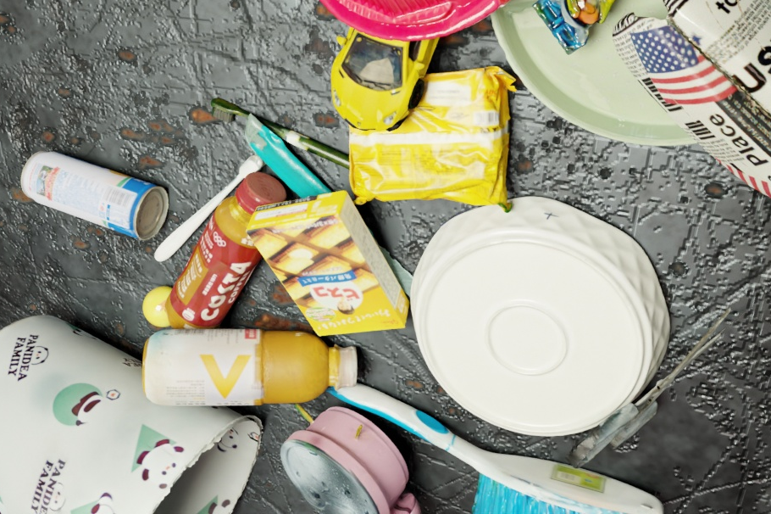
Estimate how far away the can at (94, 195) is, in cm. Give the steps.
Edge pixels: (22, 170), (165, 218)
Real size across the line of sight ≈ 14.5 cm
Apparent size = √((165 - 22)² + (218 - 170)²) = 151 px
Focal length ≈ 780 px
Distance from the camera = focal length · real size / apparent size = 780 · 14.5 / 151 = 74.9 cm
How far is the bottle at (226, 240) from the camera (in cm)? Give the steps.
Edge pixels: (269, 174), (186, 326)
Real size across the line of sight ≈ 15.7 cm
Apparent size = √((269 - 186)² + (326 - 174)²) = 173 px
Distance from the camera = focal length · real size / apparent size = 780 · 15.7 / 173 = 70.8 cm
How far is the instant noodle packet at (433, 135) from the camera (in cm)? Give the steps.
Edge pixels: (349, 135), (509, 135)
Real size across the line of sight ≈ 12.2 cm
Apparent size = 509 - 349 = 160 px
Distance from the camera = focal length · real size / apparent size = 780 · 12.2 / 160 = 59.5 cm
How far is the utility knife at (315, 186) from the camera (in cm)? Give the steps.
Edge pixels: (241, 115), (409, 288)
Real size across the line of sight ≈ 20.6 cm
Apparent size = √((409 - 241)² + (288 - 115)²) = 241 px
Distance from the camera = focal length · real size / apparent size = 780 · 20.6 / 241 = 66.7 cm
